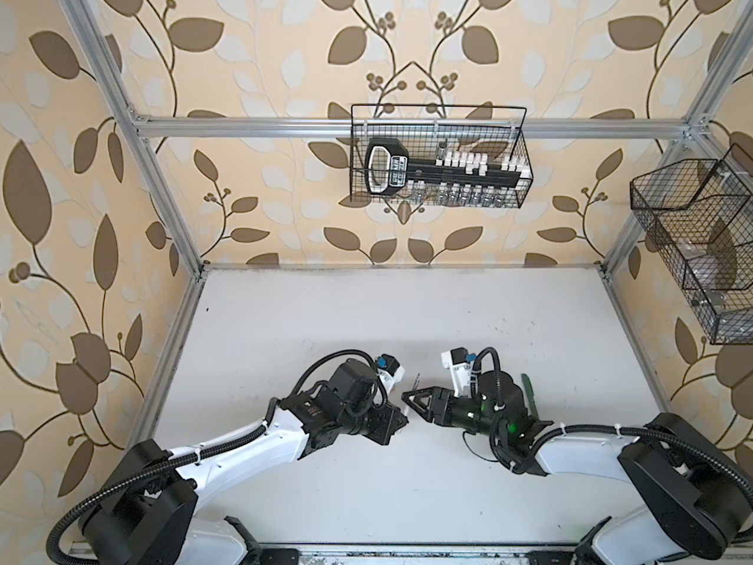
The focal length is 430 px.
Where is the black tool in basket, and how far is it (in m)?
(389, 170), 0.853 m
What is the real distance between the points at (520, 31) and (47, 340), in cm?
99.5
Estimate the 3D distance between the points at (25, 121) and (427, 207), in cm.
81.3
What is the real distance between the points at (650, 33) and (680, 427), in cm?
73.7
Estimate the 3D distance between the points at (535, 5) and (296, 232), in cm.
72.0
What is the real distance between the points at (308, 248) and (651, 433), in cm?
92.4
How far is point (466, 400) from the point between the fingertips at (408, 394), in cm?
12.4
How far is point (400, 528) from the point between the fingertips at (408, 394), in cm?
24.2
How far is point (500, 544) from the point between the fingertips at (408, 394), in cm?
31.3
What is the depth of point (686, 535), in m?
0.456
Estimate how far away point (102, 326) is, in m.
0.868
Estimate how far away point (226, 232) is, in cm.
118.0
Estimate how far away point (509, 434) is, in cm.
69.6
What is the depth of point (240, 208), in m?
1.117
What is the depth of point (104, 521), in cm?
44.4
